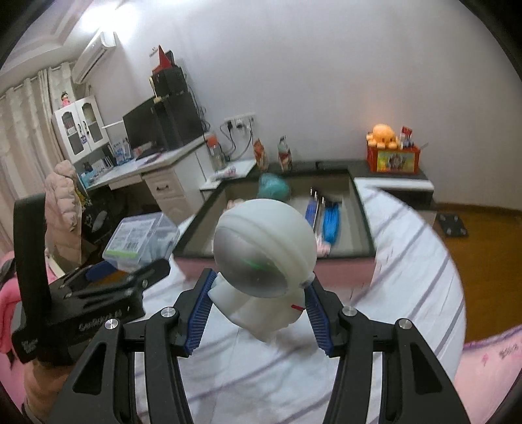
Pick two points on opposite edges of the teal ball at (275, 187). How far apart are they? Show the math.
Actual size ≈ 6.8 cm
Endpoints: (258, 184), (290, 190)
Size in the image = √((290 − 258)² + (190 − 184)²) = 33 px
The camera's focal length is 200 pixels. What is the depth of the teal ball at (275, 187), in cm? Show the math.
Depth = focal length × actual size ÷ size in the image = 200 × 6.8 ÷ 33 = 41.2 cm
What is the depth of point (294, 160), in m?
1.380
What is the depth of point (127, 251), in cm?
16.0
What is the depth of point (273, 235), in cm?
7.5
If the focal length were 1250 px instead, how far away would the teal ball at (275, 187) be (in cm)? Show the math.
Depth = focal length × actual size ÷ size in the image = 1250 × 6.8 ÷ 33 = 257.6 cm
